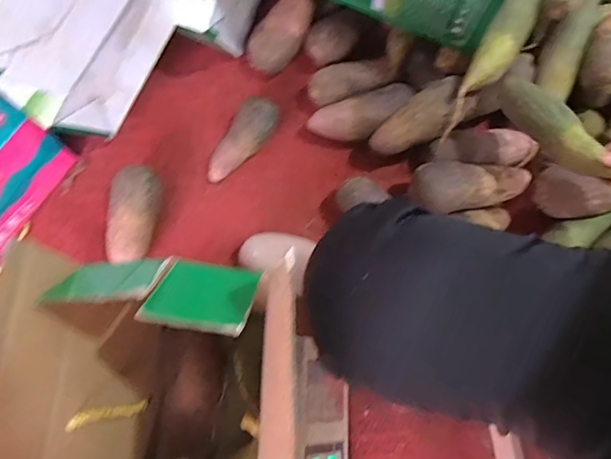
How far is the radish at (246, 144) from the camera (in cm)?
72.1
